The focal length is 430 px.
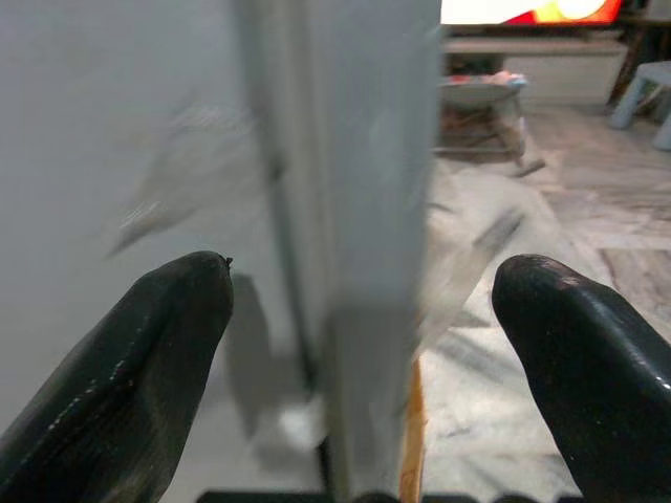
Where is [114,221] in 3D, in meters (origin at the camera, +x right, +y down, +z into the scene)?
(-0.068, -0.009, 0.130)

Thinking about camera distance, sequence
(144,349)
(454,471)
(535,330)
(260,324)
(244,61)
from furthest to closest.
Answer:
(454,471) → (260,324) → (244,61) → (535,330) → (144,349)

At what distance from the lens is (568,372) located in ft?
0.243

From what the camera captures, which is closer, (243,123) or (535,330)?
(535,330)

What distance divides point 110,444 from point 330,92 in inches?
3.37

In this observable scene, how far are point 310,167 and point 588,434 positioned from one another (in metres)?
0.085

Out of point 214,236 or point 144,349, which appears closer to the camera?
point 144,349

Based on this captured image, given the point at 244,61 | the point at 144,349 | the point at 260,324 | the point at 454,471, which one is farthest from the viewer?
the point at 454,471

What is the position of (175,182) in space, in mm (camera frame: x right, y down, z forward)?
(-45, -19, 120)

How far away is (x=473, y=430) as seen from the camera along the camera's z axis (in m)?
0.863

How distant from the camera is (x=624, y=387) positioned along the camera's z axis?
0.203ft

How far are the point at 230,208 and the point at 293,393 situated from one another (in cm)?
9.5

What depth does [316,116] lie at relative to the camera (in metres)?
0.108

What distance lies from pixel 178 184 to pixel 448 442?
34.34 inches

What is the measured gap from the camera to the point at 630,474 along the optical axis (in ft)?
0.204

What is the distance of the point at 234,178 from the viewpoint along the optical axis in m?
0.118

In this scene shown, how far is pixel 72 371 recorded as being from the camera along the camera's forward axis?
61mm

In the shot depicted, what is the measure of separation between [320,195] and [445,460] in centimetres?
84.9

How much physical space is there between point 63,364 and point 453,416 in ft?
3.033

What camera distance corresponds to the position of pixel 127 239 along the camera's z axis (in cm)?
12.8

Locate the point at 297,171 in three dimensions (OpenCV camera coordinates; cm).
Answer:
(-1.1, -2.2, 11.9)

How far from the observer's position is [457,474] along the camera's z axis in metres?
0.809

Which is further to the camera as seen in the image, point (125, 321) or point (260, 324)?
point (260, 324)
